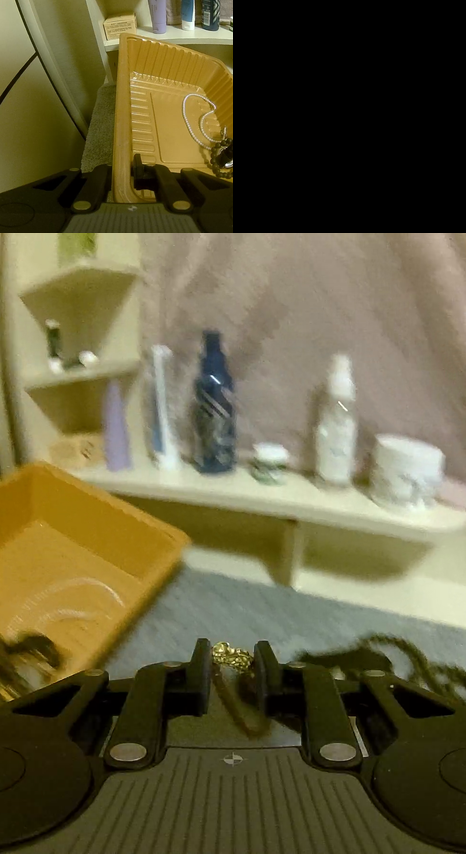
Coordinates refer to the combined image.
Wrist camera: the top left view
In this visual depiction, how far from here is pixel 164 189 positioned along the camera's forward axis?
6.8cm

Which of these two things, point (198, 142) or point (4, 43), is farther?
point (4, 43)

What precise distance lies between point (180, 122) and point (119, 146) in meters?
0.149

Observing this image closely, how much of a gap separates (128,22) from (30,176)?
1.244ft

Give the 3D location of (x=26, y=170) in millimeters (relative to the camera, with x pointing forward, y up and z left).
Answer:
(316, -115, 196)

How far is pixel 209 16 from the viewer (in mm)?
268

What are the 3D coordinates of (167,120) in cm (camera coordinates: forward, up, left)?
(23.3, -0.6, -7.2)

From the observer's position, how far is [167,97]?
0.264 metres

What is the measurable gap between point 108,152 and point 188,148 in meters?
0.121

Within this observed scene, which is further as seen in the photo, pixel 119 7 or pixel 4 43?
pixel 119 7

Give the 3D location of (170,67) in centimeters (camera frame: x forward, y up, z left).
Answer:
(28.5, 8.9, -9.5)

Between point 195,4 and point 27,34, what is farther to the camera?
point 27,34

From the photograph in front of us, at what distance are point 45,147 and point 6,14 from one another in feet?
1.062

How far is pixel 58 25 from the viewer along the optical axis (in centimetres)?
36.5

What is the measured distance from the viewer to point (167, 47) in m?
0.264

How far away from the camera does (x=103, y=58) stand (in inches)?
12.98

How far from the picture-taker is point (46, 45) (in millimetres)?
368

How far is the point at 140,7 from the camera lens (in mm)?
321

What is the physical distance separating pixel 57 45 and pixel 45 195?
42.6cm

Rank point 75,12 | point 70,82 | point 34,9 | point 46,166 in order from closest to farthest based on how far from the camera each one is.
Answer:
point 34,9 < point 75,12 < point 46,166 < point 70,82

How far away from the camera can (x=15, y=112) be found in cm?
30.2

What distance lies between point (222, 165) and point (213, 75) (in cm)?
18.4

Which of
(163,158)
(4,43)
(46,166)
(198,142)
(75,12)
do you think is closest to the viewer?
(163,158)
